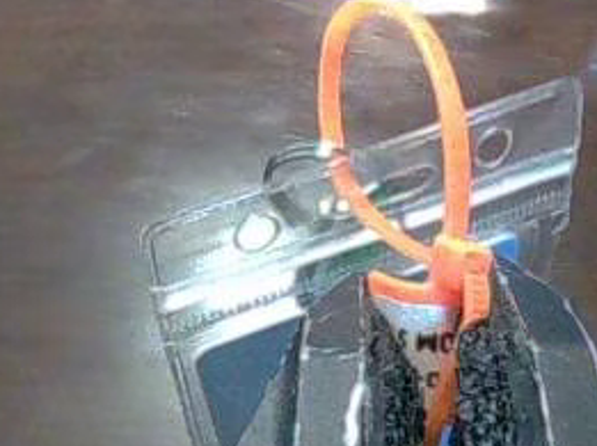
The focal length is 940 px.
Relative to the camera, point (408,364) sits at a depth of 9 cm.
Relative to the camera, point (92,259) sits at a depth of 24 cm.
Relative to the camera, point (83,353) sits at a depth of 22 cm.
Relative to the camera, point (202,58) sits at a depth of 29 cm.
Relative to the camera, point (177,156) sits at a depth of 26 cm.
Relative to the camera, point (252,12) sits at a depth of 30 cm.
